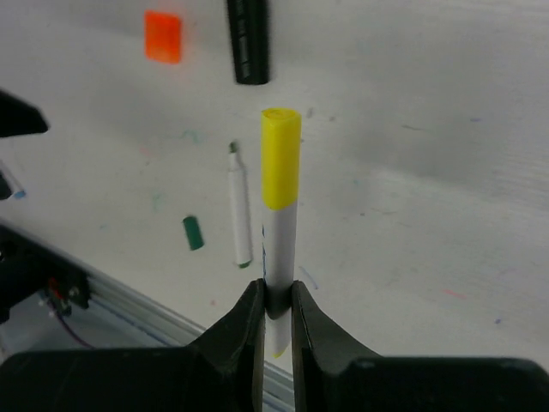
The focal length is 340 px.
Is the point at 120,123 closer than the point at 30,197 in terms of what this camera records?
Yes

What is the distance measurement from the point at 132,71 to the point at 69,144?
0.141 metres

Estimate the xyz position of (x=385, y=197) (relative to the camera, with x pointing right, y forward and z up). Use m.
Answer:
(0.068, 0.220, 0.009)

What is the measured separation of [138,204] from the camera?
0.343 meters

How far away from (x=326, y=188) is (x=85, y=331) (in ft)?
1.739

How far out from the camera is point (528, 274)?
20.0cm

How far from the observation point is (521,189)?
18.2 cm

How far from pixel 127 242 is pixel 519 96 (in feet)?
1.241

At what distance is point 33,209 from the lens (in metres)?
0.458

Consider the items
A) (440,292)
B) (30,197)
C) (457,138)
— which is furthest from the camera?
(30,197)

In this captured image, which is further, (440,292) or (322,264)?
(322,264)

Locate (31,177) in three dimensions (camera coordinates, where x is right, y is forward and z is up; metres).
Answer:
(-0.317, 0.422, 0.043)

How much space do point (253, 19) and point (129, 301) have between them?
14.98 inches

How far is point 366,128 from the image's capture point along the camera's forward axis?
0.206 meters

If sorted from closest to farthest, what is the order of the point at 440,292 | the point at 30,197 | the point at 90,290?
the point at 440,292 < the point at 30,197 < the point at 90,290

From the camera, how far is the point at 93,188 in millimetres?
368

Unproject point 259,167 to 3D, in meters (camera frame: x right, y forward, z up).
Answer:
(-0.016, 0.255, 0.033)

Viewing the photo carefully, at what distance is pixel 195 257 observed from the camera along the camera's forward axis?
338mm

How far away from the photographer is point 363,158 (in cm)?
21.5

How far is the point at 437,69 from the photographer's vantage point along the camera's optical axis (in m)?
0.176

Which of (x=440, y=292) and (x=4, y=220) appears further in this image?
(x=4, y=220)

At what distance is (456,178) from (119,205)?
32.1cm

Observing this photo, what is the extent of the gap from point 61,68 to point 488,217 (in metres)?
0.370
